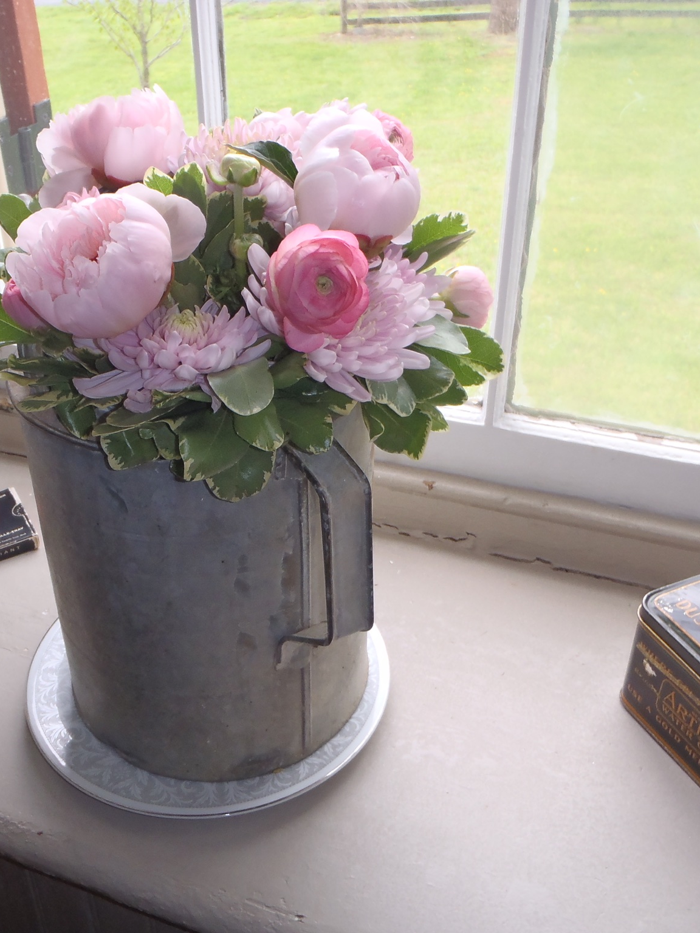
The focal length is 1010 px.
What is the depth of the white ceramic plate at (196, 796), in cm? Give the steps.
Edge pixels: (27, 712), (382, 717)
True size ≈ 20.2 cm
Size in pixels = √((382 - 27)² + (717 - 712)²) = 355 px
Depth = focal length · true size / size in pixels = 1010 · 20.2 / 355 = 57.5 cm
